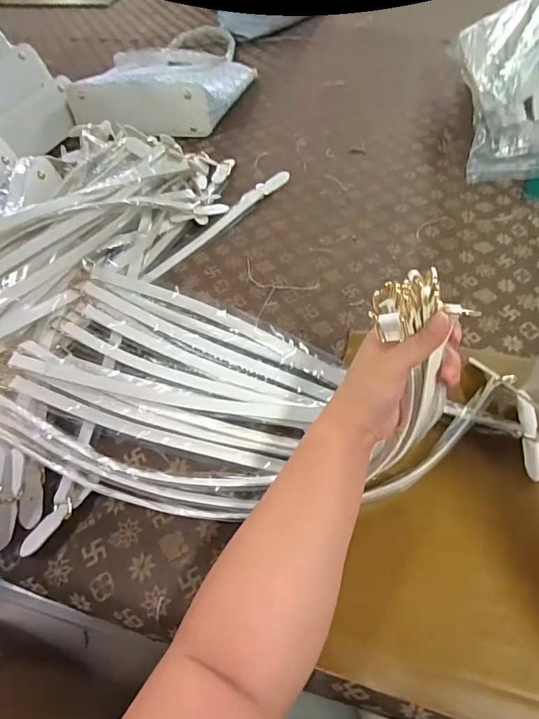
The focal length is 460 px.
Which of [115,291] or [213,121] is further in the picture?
[213,121]

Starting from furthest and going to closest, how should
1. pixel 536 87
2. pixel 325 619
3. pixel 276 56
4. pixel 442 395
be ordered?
1. pixel 276 56
2. pixel 536 87
3. pixel 442 395
4. pixel 325 619

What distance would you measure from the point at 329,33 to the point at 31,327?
1087 mm

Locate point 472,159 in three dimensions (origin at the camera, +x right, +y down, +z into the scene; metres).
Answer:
(0.317, -0.313, 0.714)

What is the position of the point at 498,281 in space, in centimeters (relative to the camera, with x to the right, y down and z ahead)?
(28.4, -9.7, 56.8)

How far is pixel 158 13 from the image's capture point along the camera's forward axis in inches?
53.76

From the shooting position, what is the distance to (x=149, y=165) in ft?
2.08

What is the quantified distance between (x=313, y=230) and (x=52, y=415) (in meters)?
0.42

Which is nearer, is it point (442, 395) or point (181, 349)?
point (442, 395)

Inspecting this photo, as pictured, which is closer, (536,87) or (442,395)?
(442,395)

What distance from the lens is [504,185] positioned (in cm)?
69.0

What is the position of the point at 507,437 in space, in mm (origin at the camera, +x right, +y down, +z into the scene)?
(223, 73, 429)

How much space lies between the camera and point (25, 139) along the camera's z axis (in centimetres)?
79.6

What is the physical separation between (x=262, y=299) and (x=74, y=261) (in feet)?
0.78

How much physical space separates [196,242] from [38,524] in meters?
0.41

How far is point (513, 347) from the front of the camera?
506mm

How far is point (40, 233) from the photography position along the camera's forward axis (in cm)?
55.3

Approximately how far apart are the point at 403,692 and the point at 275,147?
78.0 centimetres

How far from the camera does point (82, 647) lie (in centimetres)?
102.7

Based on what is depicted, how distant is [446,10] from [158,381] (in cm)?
119.4

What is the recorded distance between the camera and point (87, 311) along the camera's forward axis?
0.56m

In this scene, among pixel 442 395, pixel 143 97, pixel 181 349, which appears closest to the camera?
pixel 442 395

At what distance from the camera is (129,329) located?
555mm
